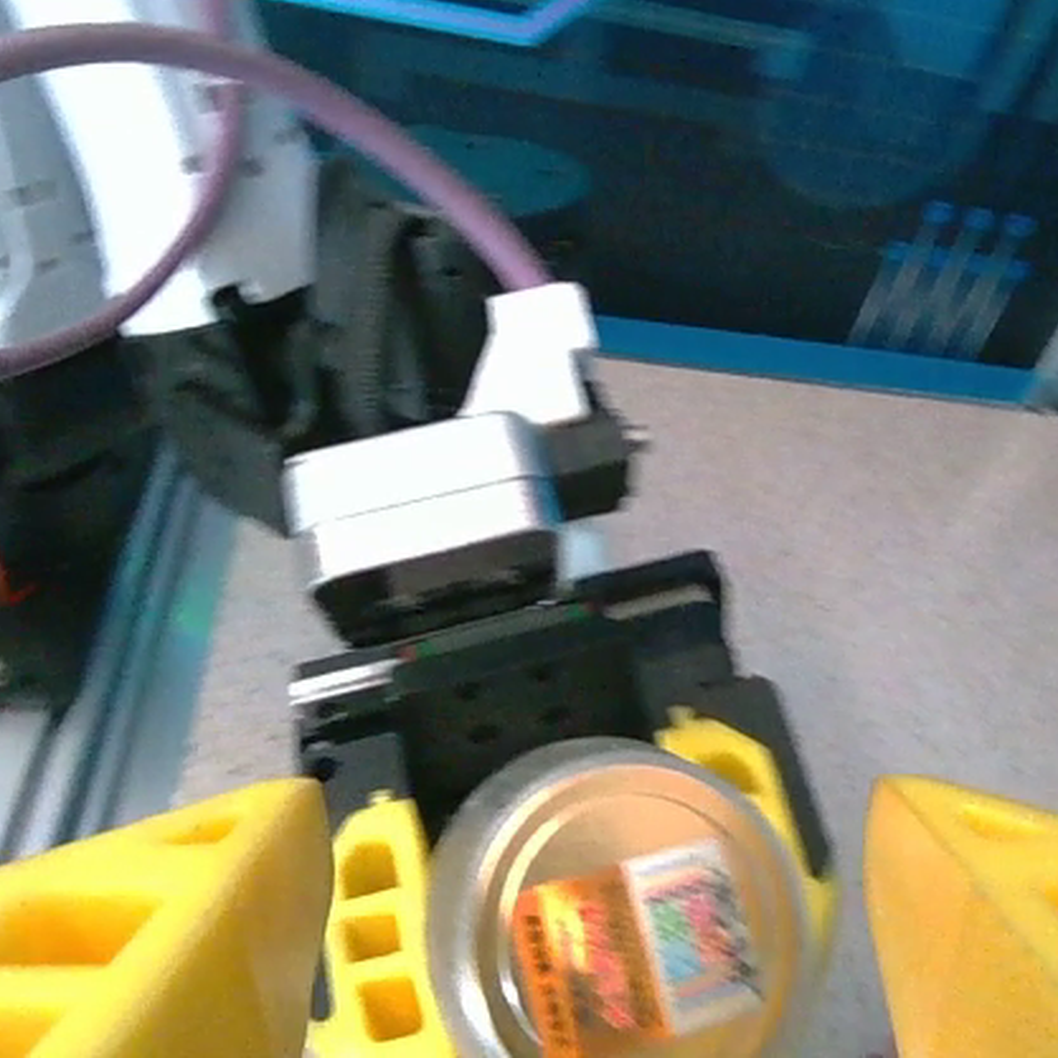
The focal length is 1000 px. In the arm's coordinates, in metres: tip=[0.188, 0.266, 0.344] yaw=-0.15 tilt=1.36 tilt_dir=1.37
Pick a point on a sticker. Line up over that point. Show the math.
Sticker: at (633, 950)
Where the gripper would land: (531, 972)
Error right in the image ~ 0.012 m
Error up in the image ~ 0.003 m
Image right, in the arm's axes = (cos(yaw), sin(yaw)) = (cos(-0.15), sin(-0.15)) = (0.989, -0.149)
Image up, in the arm's axes = (-sin(yaw), cos(yaw)) = (0.149, 0.989)
Move = error right * image right + error up * image up = 0.012 * (0.989, -0.149) + 0.003 * (0.149, 0.989) = (0.012, 0.001) m
New position = tip + move = (0.188, 0.266) + (0.012, 0.001) = (0.200, 0.267) m
Length of the move = sqrt(0.012**2 + 0.001**2) = 0.012 m
Lined up already (within 0.02 m)? 0.012 < 0.02, so yes
